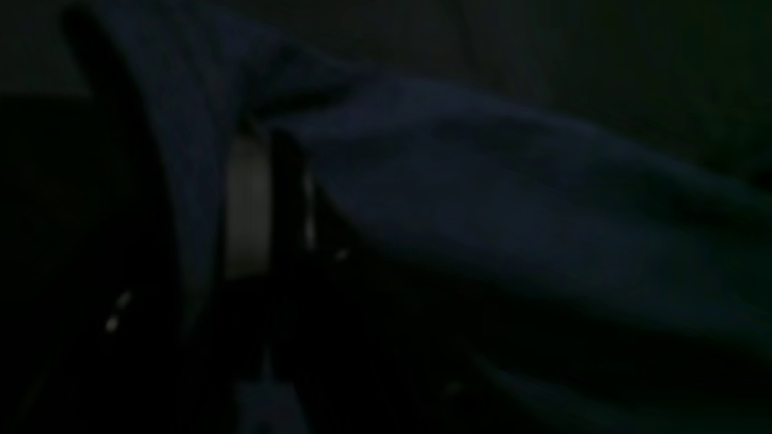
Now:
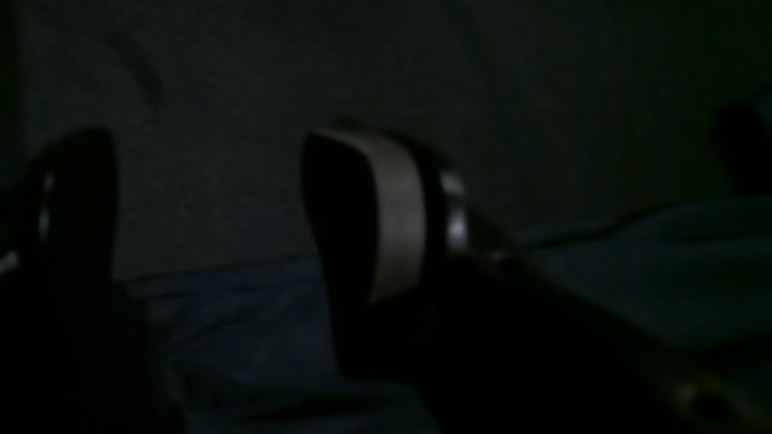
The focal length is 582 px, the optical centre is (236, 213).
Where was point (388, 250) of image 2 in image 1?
moved
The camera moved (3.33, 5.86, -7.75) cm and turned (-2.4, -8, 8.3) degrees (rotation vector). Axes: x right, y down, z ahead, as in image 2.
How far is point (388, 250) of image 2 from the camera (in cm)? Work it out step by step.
Match in image 1: it moved, so can't triangulate
Depth ≈ 8.0 cm
